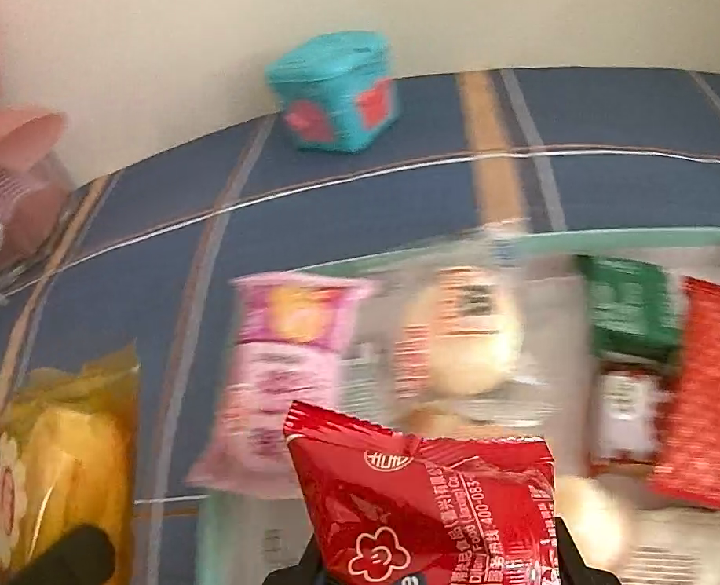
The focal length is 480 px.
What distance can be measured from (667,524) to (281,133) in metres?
0.435

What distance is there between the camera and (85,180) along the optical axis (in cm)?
53.9

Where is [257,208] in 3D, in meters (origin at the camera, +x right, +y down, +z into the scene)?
(-0.080, -0.067, 0.369)

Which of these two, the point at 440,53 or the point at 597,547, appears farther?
the point at 440,53

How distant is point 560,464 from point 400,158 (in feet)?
0.842

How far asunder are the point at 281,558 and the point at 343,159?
29.8 cm

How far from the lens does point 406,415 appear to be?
199mm

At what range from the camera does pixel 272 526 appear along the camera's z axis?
206 mm

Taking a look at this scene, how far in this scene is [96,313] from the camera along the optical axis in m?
0.356

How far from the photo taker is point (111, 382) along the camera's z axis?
0.139m

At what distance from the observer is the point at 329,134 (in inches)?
15.12

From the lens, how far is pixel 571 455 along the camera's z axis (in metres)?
0.191

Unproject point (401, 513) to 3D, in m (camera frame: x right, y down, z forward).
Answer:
(0.007, 0.041, 0.083)

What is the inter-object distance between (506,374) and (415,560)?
129 mm

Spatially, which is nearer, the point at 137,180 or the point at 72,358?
the point at 72,358

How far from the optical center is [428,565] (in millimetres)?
76

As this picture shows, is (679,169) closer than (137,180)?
Yes

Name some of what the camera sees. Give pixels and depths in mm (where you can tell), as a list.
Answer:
- green packet (632, 307): 190 mm
- red snack packet (428, 570): 75 mm
- clear bun packet (467, 334)
- pink packet (286, 366): 184 mm
